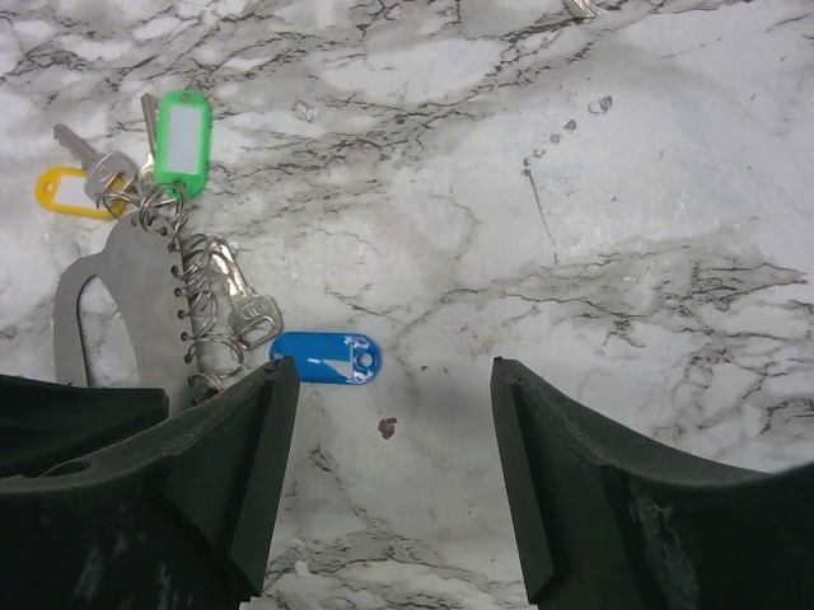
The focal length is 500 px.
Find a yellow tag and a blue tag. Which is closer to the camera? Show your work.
Yellow tag: pixel (60, 184), depth ≈ 23.8 cm
Blue tag: pixel (346, 359), depth ≈ 21.2 cm
Comparison: 21.2 < 23.8
Closer: blue tag
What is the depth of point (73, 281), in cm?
23.9
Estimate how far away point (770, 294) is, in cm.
18.6
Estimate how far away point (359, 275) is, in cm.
21.4
